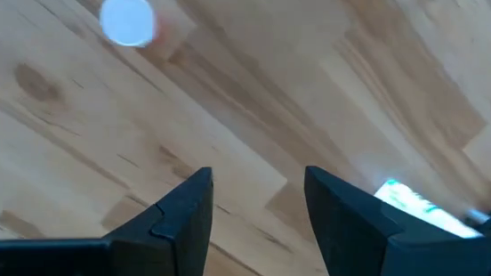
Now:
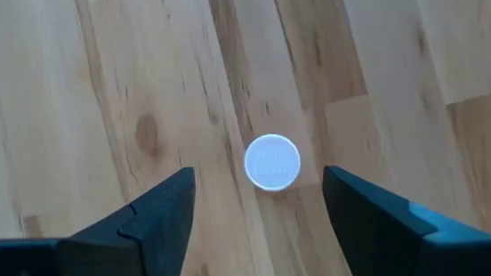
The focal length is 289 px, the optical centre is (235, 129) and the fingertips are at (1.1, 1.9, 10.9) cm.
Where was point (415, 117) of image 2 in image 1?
out of view
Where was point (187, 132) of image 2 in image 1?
[65, 57]
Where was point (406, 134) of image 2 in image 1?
out of view
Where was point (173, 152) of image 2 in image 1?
[68, 83]
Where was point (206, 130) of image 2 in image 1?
[79, 43]
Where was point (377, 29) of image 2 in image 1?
out of view
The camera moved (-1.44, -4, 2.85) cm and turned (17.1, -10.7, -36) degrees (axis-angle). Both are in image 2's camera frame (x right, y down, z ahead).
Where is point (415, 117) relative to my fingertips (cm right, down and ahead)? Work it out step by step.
Match in image 1: out of view, so can't triangulate
Depth by eye ~ 18.2 cm
Right of the camera ~ 11.5 cm
Down from the camera ~ -0.7 cm
Offset = (right, down, depth) - fingertips = (11.5, -0.7, 18.2) - (1.1, 1.9, 10.9) = (10.4, -2.6, 7.3) cm
Would closing now pinch that exact spot? no
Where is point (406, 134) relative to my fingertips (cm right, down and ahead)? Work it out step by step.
Match in image 1: out of view, so can't triangulate
Depth by eye ~ 18.2 cm
Right of the camera = (x - centre x) * depth / focal length = (406 - 235) * 18.2 / 289 = 10.8 cm
Down from the camera = (y - centre y) * depth / focal length = (134 - 129) * 18.2 / 289 = 0.3 cm
Offset = (right, down, depth) - fingertips = (10.8, 0.3, 18.2) - (1.1, 1.9, 10.9) = (9.7, -1.6, 7.3) cm
Would closing now pinch that exact spot? no
